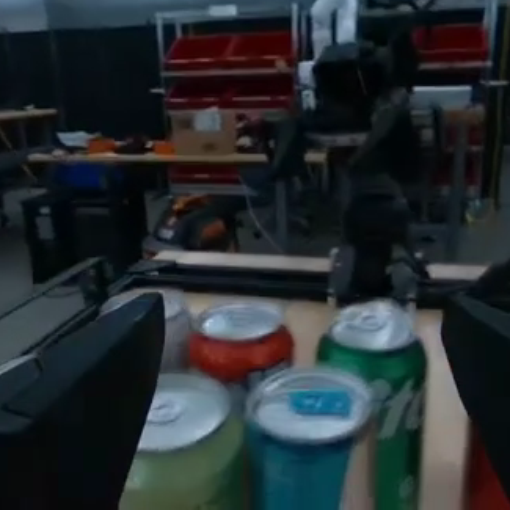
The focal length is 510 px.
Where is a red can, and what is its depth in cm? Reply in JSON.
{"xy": [239, 339], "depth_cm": 28.6}
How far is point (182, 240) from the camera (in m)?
2.380
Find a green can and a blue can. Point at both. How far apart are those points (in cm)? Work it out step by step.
Green can: pixel (372, 346), depth ≈ 27.1 cm
Blue can: pixel (309, 407), depth ≈ 20.3 cm
Difference in the image plane ≈ 4.1 cm
Depth difference = 27.1 − 20.3 = 6.8 cm
Total distance = √(difference in the image plane² + depth difference²) = √(4.1² + 6.8²) = 7.9 cm
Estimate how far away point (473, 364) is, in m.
0.094
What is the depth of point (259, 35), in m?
3.841
